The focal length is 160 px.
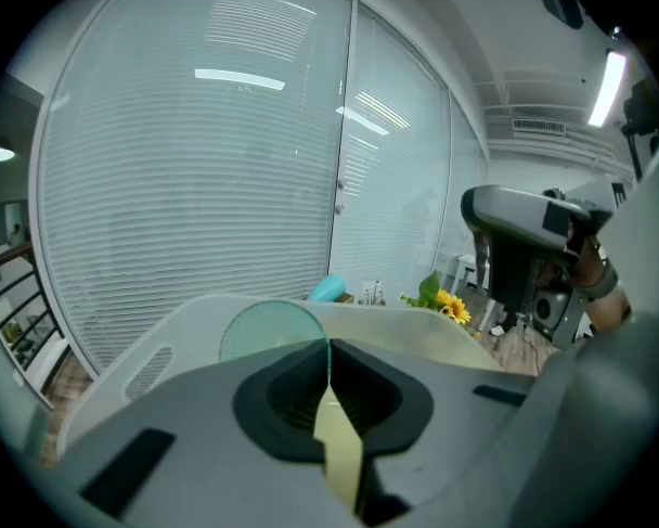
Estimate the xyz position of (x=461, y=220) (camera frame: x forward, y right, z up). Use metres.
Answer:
(1.453, 1.416, 0.461)

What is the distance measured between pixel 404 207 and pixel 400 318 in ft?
2.622

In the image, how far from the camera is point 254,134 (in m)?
0.365

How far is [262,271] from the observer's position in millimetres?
520

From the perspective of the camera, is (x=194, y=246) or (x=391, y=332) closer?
(x=391, y=332)

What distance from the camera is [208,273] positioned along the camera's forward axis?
41.9 centimetres

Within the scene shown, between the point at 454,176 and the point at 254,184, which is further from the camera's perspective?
the point at 454,176

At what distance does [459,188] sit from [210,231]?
187.3 cm

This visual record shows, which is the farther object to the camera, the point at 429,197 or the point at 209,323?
the point at 429,197

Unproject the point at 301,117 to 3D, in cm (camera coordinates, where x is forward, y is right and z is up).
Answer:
(41.6, -8.8, 47.3)

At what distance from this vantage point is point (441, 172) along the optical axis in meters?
0.981

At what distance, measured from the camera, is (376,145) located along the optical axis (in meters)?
0.604

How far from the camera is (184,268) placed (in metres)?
0.374

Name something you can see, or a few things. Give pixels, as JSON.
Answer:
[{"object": "basket", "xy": [142, 353]}, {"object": "cup", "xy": [268, 327]}]

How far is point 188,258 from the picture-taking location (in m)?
0.373

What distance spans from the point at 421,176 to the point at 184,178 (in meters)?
1.118

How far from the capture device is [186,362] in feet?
0.493

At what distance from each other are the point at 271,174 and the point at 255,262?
282mm
